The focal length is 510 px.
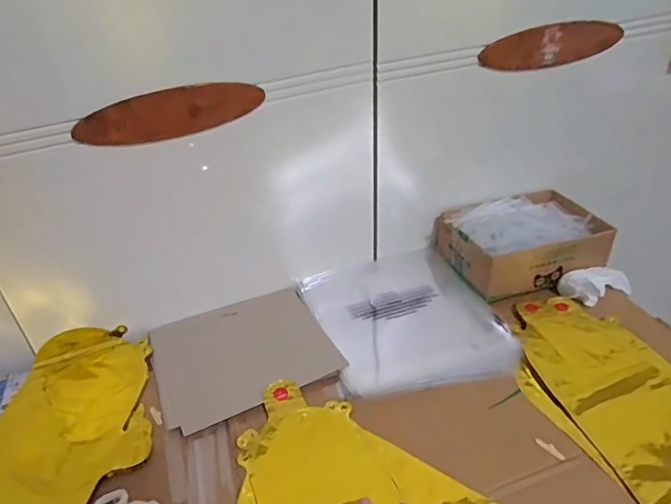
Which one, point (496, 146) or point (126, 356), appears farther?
point (496, 146)

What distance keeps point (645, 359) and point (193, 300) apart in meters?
0.540

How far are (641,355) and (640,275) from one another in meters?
0.917

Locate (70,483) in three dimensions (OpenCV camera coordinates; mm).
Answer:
(-255, 223, 479)

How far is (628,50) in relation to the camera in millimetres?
1094

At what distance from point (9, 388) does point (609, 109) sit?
128.3cm

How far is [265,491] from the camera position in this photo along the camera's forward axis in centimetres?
47.4

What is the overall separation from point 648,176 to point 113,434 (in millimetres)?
1267

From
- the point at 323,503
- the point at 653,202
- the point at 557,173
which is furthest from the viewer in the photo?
the point at 557,173

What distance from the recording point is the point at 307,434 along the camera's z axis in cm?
51.7

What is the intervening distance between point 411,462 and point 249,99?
0.394 m

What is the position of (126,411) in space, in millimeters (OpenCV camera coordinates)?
(-232, 176, 554)

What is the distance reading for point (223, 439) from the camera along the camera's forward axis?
0.516m

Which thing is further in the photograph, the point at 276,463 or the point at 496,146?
the point at 496,146

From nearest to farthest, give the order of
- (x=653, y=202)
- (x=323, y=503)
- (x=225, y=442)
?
(x=323, y=503), (x=225, y=442), (x=653, y=202)

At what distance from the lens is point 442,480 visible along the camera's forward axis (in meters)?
0.482

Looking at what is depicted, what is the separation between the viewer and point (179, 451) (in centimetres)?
50.6

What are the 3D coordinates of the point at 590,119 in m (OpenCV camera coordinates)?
(0.602, -0.315, 1.260)

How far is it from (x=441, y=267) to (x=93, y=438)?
514mm

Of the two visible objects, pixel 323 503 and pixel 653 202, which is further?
pixel 653 202

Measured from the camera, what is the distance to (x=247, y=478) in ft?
1.584

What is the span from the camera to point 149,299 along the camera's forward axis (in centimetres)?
64.5

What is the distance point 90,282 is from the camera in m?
0.594
